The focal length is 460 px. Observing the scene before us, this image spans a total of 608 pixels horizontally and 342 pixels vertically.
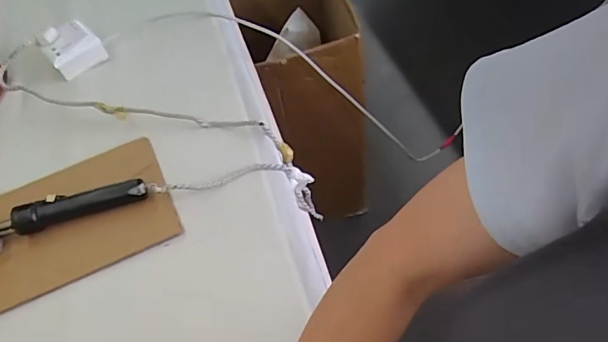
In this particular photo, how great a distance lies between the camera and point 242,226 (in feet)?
1.979

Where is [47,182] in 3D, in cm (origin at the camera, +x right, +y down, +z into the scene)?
(-35.6, 1.6, 64.1)

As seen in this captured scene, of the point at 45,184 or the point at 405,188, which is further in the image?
the point at 405,188

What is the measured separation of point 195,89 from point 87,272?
42.1 cm

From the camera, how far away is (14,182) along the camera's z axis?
2.253ft

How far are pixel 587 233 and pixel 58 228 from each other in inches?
23.34

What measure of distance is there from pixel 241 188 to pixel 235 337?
198 mm

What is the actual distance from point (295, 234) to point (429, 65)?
111.7 centimetres

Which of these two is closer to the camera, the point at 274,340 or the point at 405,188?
the point at 274,340

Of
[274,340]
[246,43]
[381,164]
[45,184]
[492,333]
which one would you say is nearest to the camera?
[492,333]

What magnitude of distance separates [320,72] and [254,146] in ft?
1.242

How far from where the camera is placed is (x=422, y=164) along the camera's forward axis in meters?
1.312

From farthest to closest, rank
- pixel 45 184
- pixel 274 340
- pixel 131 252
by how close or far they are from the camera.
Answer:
pixel 45 184, pixel 131 252, pixel 274 340

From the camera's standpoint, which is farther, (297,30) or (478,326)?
(297,30)

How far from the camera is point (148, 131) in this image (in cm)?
70.4

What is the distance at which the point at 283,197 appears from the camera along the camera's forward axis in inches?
25.23

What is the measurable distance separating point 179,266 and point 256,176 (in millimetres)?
159

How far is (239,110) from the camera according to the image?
2.966ft

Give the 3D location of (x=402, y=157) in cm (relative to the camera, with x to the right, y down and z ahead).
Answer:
(27.1, -3.6, 128.4)

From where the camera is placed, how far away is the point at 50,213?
23.03 inches

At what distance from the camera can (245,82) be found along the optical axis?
2.936ft

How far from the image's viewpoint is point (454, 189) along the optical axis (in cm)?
27.5

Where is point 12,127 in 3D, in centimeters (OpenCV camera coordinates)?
(-41.9, -6.2, 66.9)
